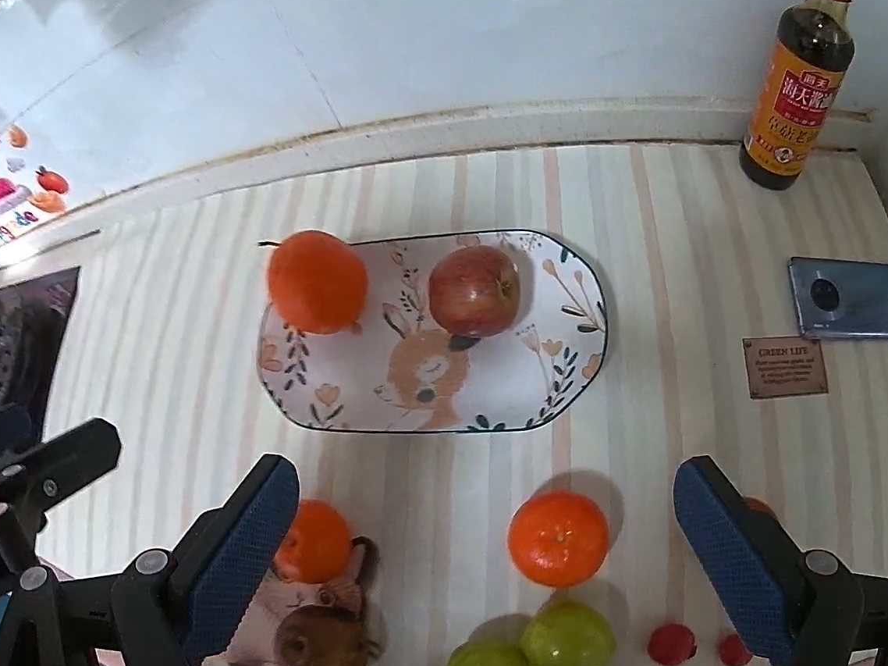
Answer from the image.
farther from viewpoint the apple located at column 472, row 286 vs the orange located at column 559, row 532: the apple
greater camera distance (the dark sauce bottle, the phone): the phone
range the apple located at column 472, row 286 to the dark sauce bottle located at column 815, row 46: 12.3 in
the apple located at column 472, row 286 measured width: 2.5 in
